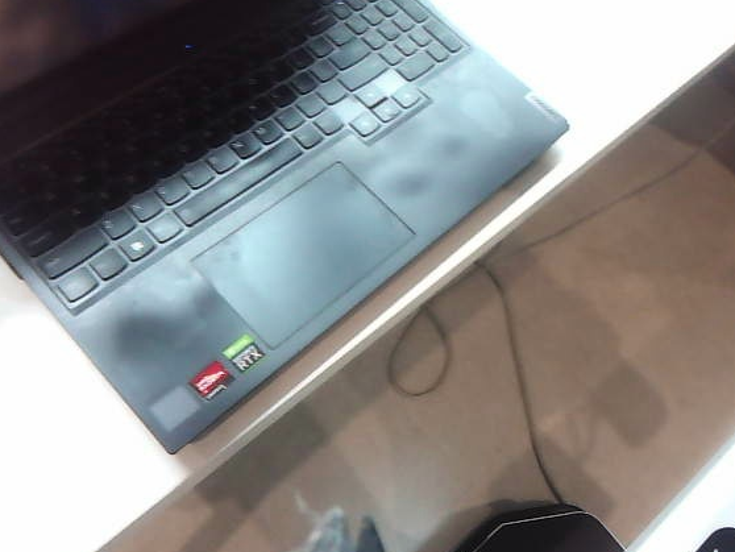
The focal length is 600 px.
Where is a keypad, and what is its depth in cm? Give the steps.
Location: (212, 125)
Opposite edges: (18, 245), (432, 16)
Size in the image = sqrt((432 - 18)**2 + (245 - 16)**2) = 473 px
True size ~ 33.7 cm
Depth = focal length * true size / size in the image = 600 * 33.7 / 473 = 42.7 cm
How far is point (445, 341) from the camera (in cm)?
120.6
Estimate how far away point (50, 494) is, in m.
0.316
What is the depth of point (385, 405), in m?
1.134
